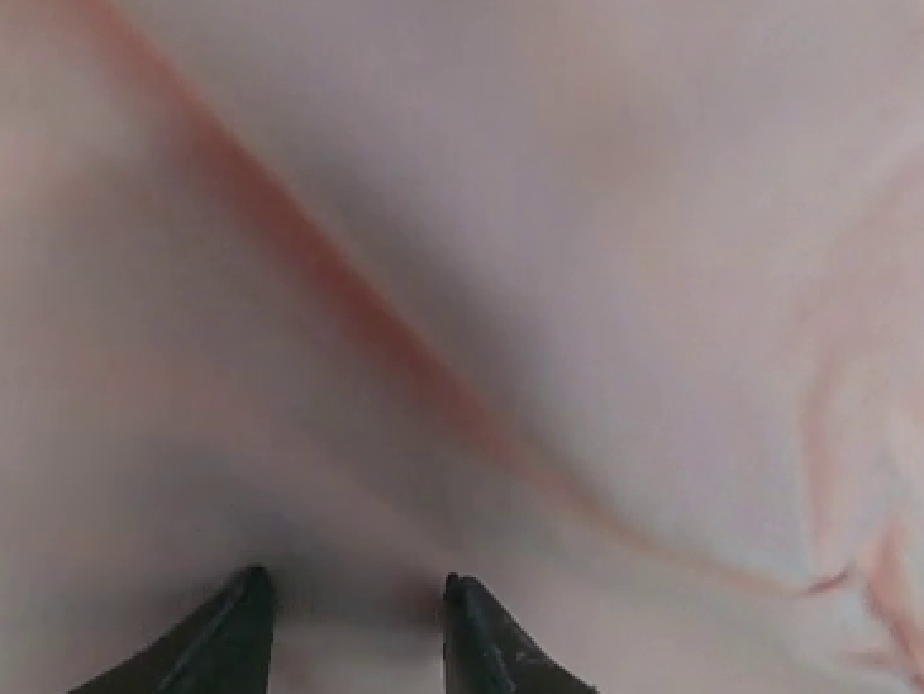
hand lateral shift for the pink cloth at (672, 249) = 0.05 m right
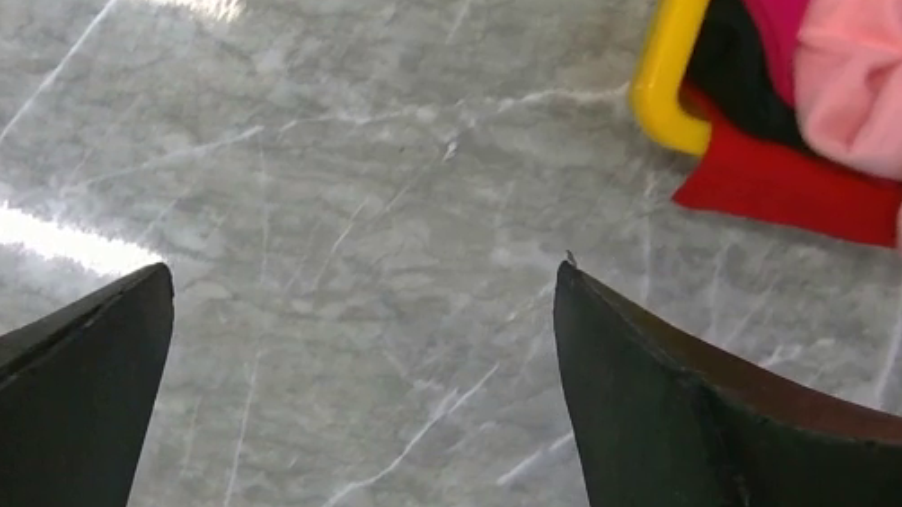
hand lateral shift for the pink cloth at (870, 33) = 0.16 m right
